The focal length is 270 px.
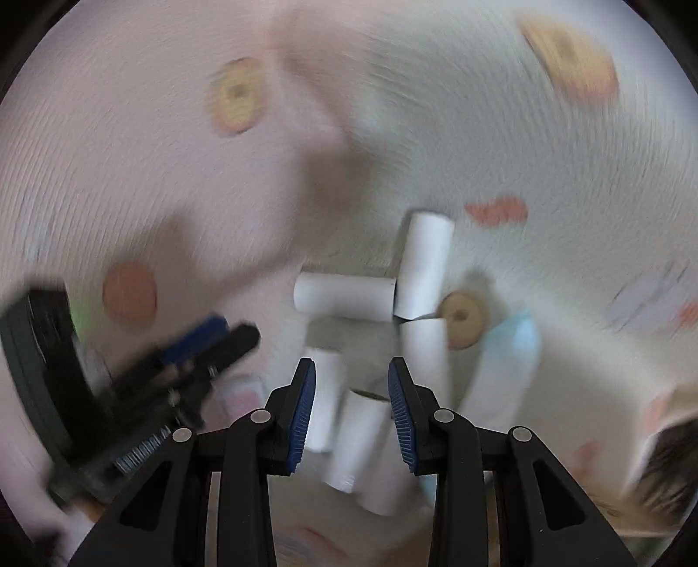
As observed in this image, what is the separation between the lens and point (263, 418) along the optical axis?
81 millimetres

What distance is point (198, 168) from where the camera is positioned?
19.8 cm

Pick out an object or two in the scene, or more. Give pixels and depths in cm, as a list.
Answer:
- soft light-blue packet (508, 366): 18.4 cm

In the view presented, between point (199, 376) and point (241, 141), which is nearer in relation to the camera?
point (199, 376)

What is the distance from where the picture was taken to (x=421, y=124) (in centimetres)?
17.6

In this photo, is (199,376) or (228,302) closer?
(199,376)

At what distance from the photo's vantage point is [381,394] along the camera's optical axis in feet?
0.84

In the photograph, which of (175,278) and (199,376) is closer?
(199,376)

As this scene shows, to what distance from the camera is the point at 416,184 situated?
23.6cm

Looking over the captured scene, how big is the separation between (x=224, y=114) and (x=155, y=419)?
0.817 ft

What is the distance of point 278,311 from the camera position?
307 mm

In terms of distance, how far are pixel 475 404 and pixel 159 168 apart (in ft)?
1.10

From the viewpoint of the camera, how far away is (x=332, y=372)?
247mm

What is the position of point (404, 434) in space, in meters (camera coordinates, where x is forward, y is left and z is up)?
(0.086, -0.020, -0.050)

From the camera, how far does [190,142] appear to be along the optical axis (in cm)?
18.0

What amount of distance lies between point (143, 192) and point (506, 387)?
35.0cm

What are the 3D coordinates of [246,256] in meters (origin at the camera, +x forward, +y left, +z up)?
(0.272, 0.112, 0.042)

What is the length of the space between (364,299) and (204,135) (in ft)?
0.73
